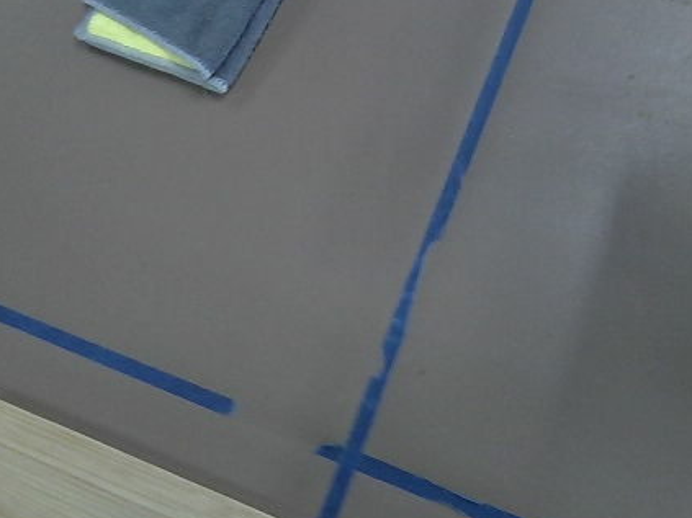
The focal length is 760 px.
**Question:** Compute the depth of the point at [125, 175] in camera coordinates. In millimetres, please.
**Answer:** 478 mm

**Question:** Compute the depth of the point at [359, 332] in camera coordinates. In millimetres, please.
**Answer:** 429 mm

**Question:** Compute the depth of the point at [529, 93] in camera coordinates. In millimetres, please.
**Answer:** 451 mm

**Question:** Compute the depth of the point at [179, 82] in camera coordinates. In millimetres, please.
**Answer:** 490 mm

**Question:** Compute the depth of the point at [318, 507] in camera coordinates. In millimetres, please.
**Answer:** 408 mm

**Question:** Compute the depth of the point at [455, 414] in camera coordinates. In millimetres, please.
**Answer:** 409 mm

